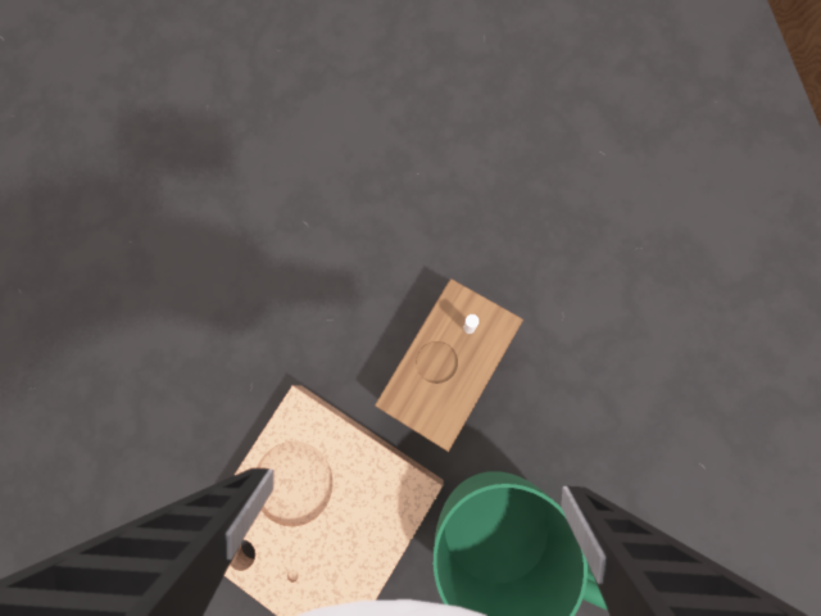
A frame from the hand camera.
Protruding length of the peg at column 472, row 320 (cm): 3 cm
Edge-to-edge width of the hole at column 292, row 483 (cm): 5 cm
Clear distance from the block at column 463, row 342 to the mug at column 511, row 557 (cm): 2 cm
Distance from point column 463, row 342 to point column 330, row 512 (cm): 13 cm
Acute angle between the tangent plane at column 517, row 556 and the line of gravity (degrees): 90 deg
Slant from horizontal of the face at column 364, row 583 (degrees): 0 deg
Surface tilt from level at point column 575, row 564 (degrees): 89 deg
